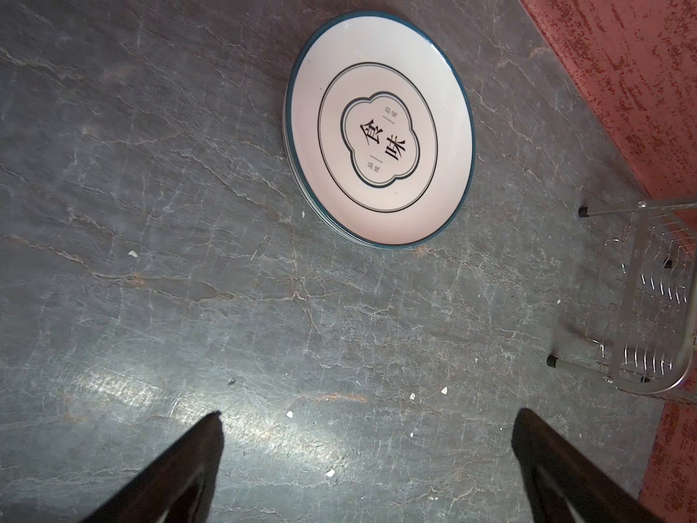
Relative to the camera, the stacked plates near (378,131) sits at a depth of 11.7 inches.
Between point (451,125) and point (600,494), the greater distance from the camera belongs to point (451,125).
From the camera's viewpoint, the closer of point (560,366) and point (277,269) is point (277,269).
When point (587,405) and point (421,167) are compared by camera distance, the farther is point (587,405).
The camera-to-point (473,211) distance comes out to 14.5 inches.
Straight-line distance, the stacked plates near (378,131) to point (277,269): 6.5 inches.
